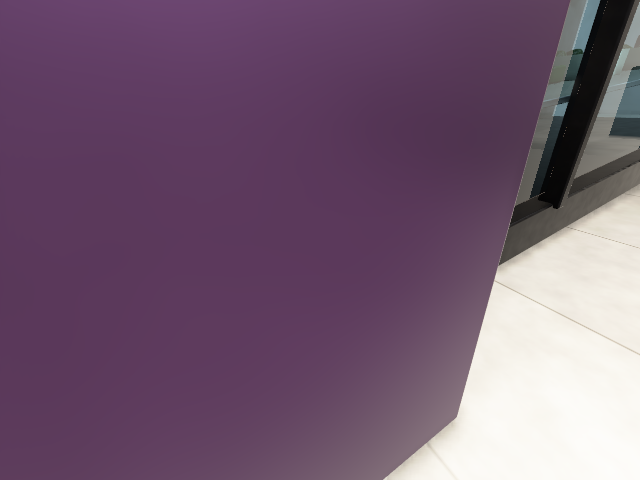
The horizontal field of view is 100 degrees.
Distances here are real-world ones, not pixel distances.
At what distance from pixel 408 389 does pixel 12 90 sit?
0.490 meters

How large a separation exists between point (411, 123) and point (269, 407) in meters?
0.288

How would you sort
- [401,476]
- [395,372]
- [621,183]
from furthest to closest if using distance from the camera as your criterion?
[621,183]
[401,476]
[395,372]

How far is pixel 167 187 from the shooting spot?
0.147 metres

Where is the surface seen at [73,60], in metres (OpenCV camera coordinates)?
(-0.103, -0.075, 0.112)

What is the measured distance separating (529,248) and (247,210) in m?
1.325

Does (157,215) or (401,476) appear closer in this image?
(157,215)

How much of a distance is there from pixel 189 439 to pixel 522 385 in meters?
0.756

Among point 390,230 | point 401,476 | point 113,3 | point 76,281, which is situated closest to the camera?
point 113,3

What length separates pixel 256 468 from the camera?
0.293 m

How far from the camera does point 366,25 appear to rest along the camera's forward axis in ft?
0.542

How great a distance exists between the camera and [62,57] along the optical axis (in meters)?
0.110

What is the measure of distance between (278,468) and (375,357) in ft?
0.562

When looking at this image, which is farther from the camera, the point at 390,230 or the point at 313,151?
the point at 390,230

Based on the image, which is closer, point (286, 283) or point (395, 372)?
point (286, 283)

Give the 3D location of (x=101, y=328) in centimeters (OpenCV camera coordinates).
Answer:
(-12.9, 5.2, 15.8)

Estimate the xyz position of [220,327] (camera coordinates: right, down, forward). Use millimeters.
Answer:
(-74, 65, 199)

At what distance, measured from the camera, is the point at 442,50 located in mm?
199

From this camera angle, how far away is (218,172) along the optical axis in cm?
15.6

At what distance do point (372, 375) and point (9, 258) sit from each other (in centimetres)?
34.1

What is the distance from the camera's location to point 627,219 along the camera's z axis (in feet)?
4.062

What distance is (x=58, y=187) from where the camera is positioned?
12.5 centimetres

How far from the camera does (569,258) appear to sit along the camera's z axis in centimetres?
104.1
